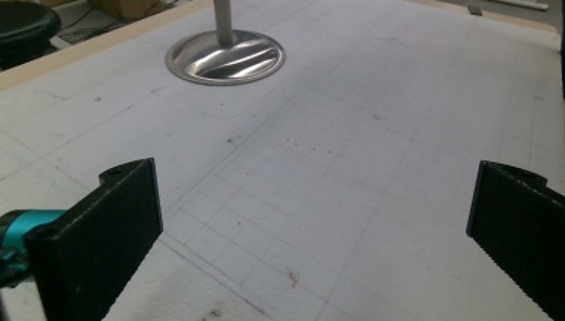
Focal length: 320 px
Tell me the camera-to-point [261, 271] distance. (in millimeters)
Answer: 202 millimeters
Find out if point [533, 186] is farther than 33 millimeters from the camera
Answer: yes
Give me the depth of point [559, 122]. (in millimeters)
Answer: 329 millimeters
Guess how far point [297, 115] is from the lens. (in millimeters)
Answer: 320 millimeters
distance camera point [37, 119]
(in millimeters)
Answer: 301 millimeters
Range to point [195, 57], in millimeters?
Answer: 385 millimeters
